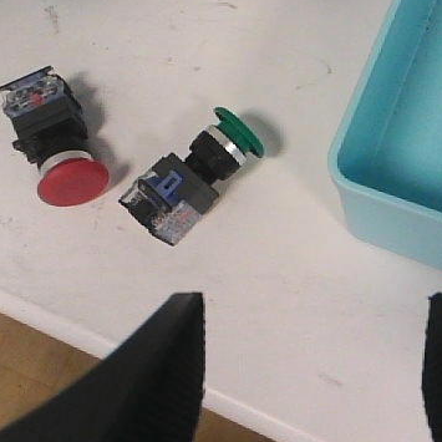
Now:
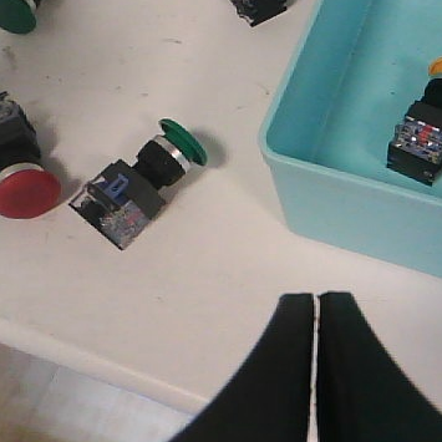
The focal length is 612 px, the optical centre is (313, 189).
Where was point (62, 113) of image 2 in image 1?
[110, 87]
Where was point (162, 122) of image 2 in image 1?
[216, 111]
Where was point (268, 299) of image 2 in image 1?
[326, 309]
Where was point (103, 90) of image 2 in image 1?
[153, 61]
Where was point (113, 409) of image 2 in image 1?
hidden
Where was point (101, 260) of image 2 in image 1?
[151, 256]
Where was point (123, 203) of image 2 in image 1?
[176, 203]
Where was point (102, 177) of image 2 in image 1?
[153, 172]
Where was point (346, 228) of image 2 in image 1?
[415, 246]
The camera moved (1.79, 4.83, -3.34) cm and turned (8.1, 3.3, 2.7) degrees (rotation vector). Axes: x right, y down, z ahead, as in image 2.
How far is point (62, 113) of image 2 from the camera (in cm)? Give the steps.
In image 1: (110, 87)
Lens distortion: small
Corrected for the turn = (110, 87) rotated by (-8.1, -3.3, -2.7) degrees = (70, 184)
Parallax in y = 184 - 113 = 71 px
Pixels from centre = 184 - 189 = -5 px
Depth = (focal length * move down - pixels from centre * move ahead) / parallax = (612 * 4.83 - (-5) * (-3.34)) / 71 = (2955.96 - 16.7) / 71 = 2939.26 / 71 = 41.4 cm
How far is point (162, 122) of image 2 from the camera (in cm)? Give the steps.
In image 1: (216, 111)
Lens distortion: small
Corrected for the turn = (216, 111) rotated by (-8.1, -3.3, -2.7) degrees = (179, 203)
Parallax in y = 203 - 122 = 81 px
Pixels from centre = 203 - 189 = 14 px
Depth = (focal length * move down - pixels from centre * move ahead) / parallax = (612 * 4.83 - 14 * (-3.34)) / 81 = (2955.96 - (-46.76)) / 81 = 3002.72 / 81 = 37.1 cm
